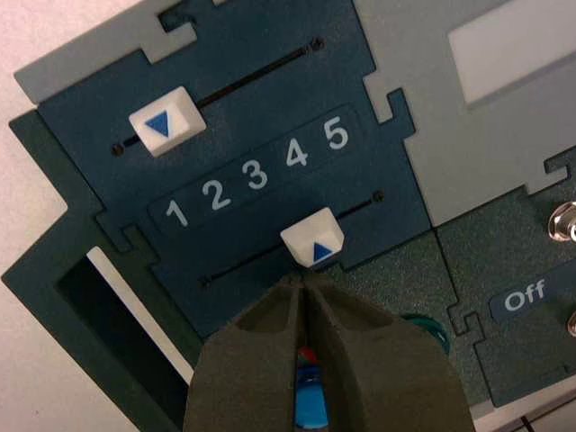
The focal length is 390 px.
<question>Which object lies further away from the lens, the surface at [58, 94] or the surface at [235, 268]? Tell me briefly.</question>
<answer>The surface at [235, 268] is the more distant one.</answer>
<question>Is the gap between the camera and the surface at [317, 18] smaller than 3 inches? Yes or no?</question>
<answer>No.</answer>
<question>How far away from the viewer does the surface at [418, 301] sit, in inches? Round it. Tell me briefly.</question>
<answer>Depth: 6 inches.</answer>
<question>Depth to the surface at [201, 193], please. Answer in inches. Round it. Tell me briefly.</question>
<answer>5 inches from the camera.</answer>
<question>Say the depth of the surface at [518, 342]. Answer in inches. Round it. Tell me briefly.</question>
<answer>It's roughly 7 inches from the lens.</answer>
